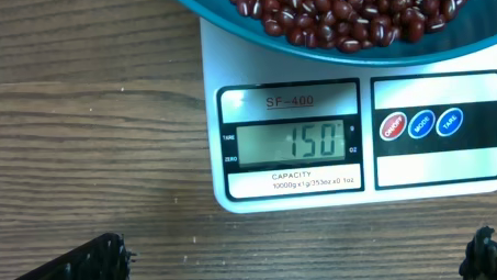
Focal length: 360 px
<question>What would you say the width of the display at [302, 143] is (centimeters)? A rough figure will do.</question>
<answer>2 cm</answer>
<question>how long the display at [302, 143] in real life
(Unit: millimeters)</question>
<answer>51 mm</answer>
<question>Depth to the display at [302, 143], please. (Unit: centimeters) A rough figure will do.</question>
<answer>17 cm</answer>
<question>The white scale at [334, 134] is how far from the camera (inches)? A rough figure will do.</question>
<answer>7 in</answer>
